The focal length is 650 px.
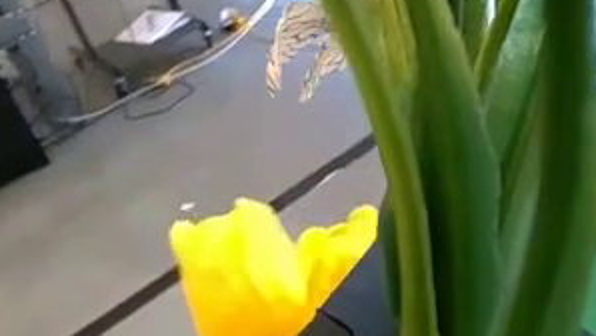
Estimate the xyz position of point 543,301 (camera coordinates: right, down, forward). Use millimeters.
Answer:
(25, 14, 64)

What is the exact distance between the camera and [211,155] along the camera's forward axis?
2.61m

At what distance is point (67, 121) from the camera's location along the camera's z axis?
3135 millimetres

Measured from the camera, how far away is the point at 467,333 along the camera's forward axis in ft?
0.25

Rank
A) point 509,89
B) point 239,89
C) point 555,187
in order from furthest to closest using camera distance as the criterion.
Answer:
point 239,89 → point 509,89 → point 555,187

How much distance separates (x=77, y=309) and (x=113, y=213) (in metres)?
0.48

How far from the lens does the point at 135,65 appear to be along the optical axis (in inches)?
134.73

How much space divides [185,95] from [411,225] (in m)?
3.12

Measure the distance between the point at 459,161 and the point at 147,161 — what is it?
2.68 metres

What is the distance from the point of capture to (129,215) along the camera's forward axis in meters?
2.39

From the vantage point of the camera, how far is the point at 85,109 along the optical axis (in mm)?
3224

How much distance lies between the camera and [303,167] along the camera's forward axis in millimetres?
2384

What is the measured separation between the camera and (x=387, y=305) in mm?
80

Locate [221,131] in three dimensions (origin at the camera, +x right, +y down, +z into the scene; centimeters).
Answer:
(-31.6, -15.5, 274.5)

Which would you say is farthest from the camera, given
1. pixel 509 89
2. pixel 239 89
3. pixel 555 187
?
pixel 239 89

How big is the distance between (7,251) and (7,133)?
1.868 feet

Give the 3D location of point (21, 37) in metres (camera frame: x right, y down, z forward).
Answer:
(-1.205, -0.574, 2.924)

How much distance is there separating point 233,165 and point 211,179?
10.4cm

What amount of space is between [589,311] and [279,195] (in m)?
1.79

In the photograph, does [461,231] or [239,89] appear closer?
[461,231]

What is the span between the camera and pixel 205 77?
3.23 meters

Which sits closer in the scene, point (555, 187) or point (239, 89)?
point (555, 187)
